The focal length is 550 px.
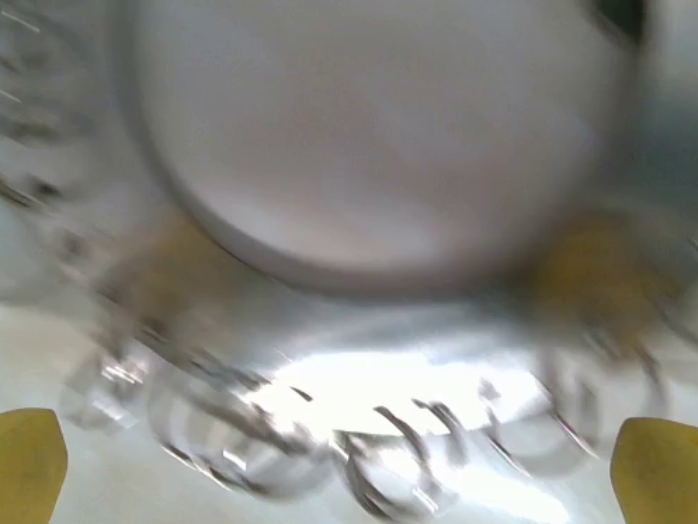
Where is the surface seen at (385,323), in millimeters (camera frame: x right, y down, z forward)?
(7, 12, 110)

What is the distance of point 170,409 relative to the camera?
118 mm

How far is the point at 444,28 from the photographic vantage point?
0.302 feet

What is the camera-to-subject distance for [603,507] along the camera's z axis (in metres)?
0.122

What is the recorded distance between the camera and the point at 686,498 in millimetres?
79

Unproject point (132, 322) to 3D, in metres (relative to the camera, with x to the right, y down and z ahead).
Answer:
(-0.044, 0.012, 0.112)

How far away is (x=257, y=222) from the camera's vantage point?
10.4 centimetres

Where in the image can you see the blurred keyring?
(398, 468)

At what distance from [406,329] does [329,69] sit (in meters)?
0.051

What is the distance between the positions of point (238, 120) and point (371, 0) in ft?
0.101

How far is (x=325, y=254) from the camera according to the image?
106 millimetres

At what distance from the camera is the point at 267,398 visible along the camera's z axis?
0.116 m

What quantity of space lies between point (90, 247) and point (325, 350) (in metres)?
0.051

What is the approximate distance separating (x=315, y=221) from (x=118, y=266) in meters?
0.040

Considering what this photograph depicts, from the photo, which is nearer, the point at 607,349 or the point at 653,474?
the point at 653,474

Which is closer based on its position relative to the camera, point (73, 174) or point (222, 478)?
point (73, 174)

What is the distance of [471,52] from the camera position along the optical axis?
0.093 meters
